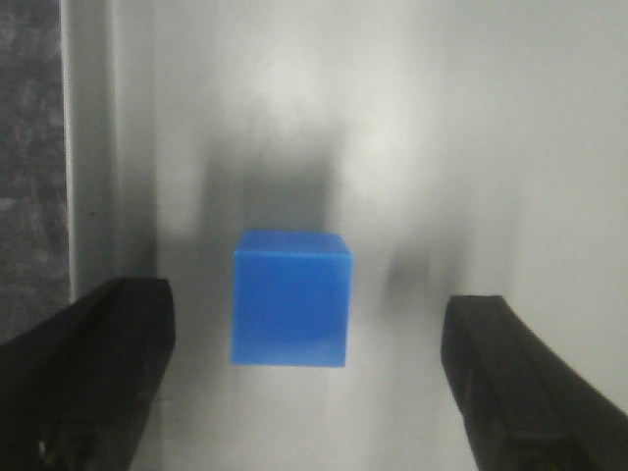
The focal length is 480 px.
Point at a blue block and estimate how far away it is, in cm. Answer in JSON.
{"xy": [292, 299], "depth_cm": 13.6}
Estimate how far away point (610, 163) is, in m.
0.175
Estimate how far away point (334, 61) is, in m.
0.162
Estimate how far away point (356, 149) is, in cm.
16.7
